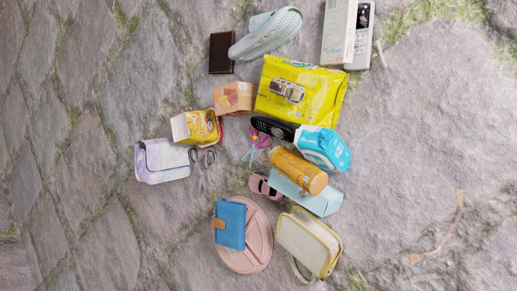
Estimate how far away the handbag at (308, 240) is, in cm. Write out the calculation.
Endpoints: (291, 208), (328, 275)
True size: about 19.1 cm
Apparent size = sqrt((328 - 291)^2 + (275 - 208)^2) = 77 px
Focal length: about 370 px
Depth = focal length * true size / apparent size = 370 * 19.1 / 77 = 91.8 cm
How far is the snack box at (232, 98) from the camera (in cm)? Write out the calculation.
Endpoints: (212, 93), (257, 93)
True size: about 12.1 cm
Apparent size = 257 - 212 = 45 px
Depth = focal length * true size / apparent size = 370 * 12.1 / 45 = 99.5 cm
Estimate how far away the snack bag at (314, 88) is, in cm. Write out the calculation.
Endpoints: (259, 83), (343, 102)
True size: about 20.8 cm
Apparent size = sqrt((343 - 259)^2 + (102 - 83)^2) = 86 px
Depth = focal length * true size / apparent size = 370 * 20.8 / 86 = 89.5 cm
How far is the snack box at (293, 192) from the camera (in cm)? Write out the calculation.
Endpoints: (270, 171), (338, 209)
True size: about 18.9 cm
Apparent size = sqrt((338 - 270)^2 + (209 - 171)^2) = 78 px
Depth = focal length * true size / apparent size = 370 * 18.9 / 78 = 89.7 cm
